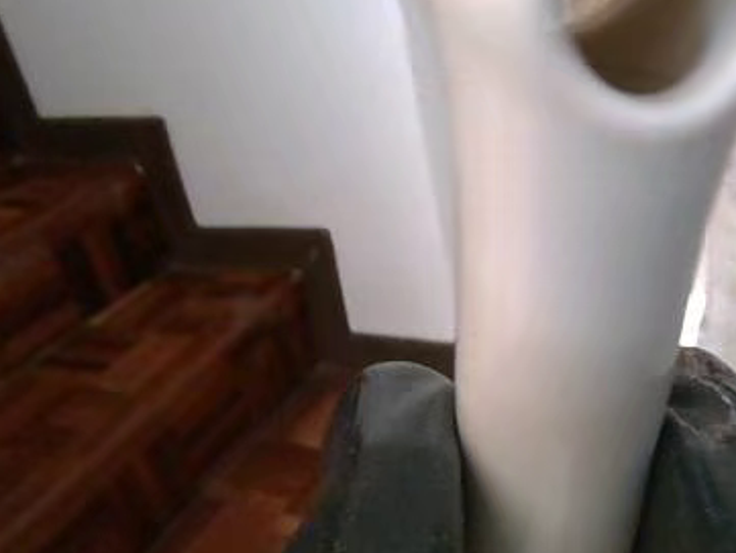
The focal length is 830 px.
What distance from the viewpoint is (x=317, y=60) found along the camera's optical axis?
973 millimetres

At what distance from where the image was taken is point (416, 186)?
98.6cm

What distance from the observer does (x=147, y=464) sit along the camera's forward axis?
0.922 metres

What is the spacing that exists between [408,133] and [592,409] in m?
0.905

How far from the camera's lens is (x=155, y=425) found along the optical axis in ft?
3.049

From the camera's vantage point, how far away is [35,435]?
92.1 cm

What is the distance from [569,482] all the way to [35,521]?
33.59 inches

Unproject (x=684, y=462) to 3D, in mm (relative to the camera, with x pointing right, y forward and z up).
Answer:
(30, 75, -18)

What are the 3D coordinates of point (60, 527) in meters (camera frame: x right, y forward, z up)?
(-0.301, 0.845, -0.248)

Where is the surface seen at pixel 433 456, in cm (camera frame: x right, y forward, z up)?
(0.6, 7.7, -1.7)

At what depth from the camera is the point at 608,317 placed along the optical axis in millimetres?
65

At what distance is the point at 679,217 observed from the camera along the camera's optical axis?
62 mm

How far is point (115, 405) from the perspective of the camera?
3.088 feet

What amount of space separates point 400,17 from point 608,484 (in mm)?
875

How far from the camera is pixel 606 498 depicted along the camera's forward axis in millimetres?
76
